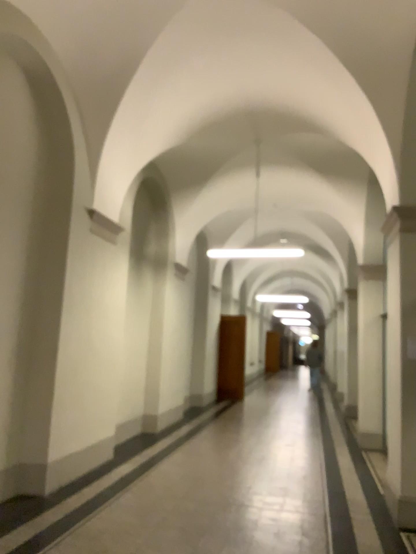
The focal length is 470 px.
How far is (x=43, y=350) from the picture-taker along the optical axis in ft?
15.8

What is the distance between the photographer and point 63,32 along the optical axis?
177 inches

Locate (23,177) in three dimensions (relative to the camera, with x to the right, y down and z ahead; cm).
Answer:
(-185, -98, 474)

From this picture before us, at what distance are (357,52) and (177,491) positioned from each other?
4720 millimetres

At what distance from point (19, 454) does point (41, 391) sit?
61cm

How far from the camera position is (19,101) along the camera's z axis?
4621 millimetres

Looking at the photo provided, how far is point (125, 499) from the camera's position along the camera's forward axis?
4.61 meters

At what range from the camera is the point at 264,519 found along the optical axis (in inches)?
170

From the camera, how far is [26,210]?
189 inches

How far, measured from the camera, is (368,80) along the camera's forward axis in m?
4.66

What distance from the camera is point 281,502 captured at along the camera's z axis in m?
4.72

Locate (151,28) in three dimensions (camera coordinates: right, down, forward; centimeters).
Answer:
(-59, -256, 489)

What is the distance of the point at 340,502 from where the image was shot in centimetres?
469

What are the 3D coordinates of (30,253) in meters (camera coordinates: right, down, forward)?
(-1.86, -0.23, 4.93)

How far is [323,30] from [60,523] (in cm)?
506
